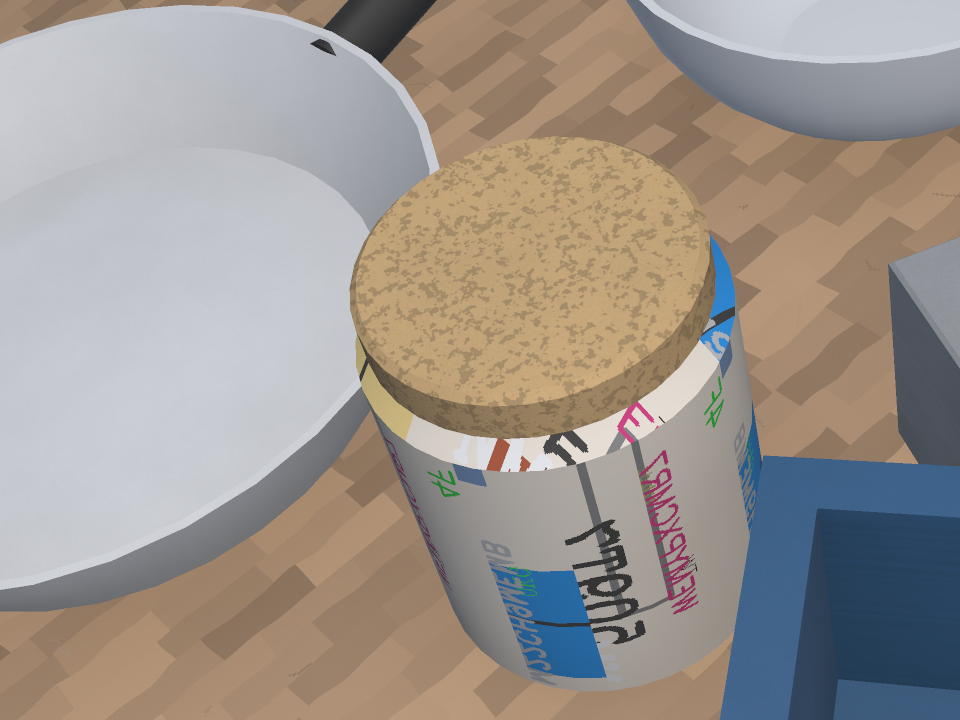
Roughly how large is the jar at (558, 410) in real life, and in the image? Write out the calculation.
Physical size ≈ 13.8 cm
Opposite edges: (514, 141), (605, 690)
Size in pixels = sqrt((605 - 514)^2 + (690 - 141)^2) = 556 px
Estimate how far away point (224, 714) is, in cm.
47.1
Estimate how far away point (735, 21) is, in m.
0.595
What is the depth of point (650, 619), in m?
0.424
